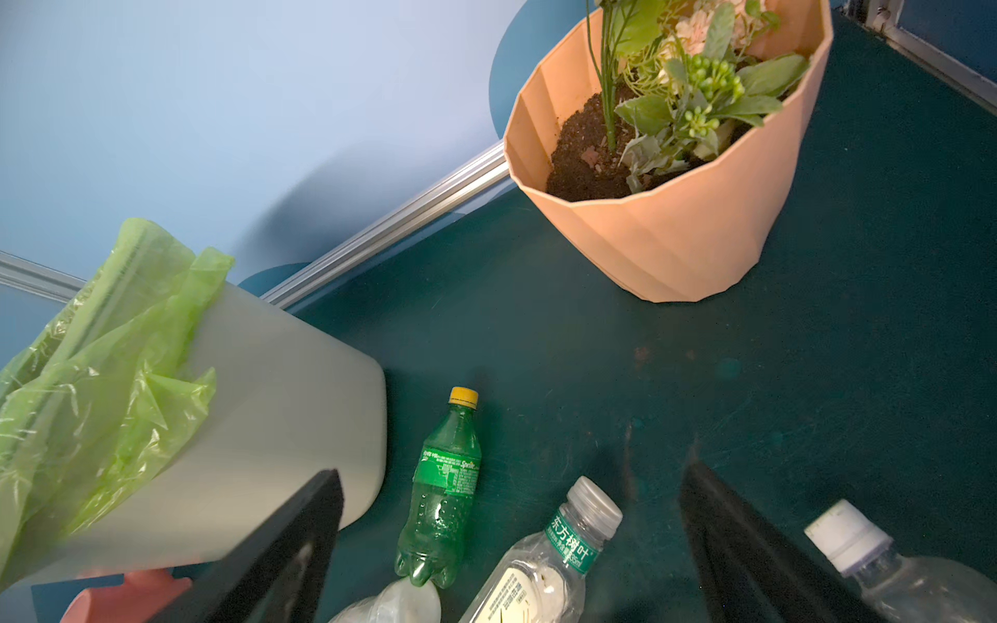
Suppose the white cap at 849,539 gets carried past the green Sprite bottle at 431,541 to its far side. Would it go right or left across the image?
left
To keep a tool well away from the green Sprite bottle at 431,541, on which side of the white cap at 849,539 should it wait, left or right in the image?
right
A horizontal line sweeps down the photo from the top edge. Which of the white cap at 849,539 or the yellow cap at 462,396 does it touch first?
the yellow cap
